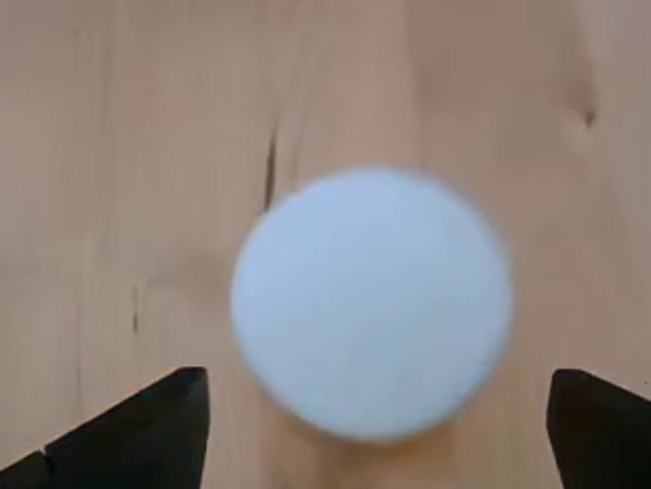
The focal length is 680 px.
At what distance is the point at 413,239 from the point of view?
0.381 ft

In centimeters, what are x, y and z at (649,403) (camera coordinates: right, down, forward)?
(4.3, 2.1, 9.0)

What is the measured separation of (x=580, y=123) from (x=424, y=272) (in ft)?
0.341

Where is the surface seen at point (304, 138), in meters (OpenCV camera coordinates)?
(-0.006, -0.031, 0.201)

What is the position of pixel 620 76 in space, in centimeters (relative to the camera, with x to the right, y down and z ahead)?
(8.3, -4.7, 19.9)

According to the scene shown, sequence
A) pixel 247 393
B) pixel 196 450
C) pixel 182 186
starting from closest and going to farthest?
pixel 196 450 → pixel 247 393 → pixel 182 186

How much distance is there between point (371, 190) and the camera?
0.396ft

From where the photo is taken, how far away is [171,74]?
21.3 centimetres

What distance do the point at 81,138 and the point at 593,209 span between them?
150mm

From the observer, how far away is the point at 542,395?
168 mm

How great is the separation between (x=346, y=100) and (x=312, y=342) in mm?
107

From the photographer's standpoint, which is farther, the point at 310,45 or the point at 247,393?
the point at 310,45

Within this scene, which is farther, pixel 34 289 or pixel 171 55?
pixel 171 55

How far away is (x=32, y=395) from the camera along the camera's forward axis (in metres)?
0.179

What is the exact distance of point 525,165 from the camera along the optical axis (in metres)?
0.191

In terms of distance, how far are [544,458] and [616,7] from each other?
0.437 feet

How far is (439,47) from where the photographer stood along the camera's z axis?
20.8 centimetres

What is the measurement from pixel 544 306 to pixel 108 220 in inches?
4.84

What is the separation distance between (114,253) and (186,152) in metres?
0.037

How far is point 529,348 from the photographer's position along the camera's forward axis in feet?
0.564

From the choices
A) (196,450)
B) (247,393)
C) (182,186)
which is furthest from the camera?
(182,186)

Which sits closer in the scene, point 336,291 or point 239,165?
point 336,291

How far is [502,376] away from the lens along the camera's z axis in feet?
0.558
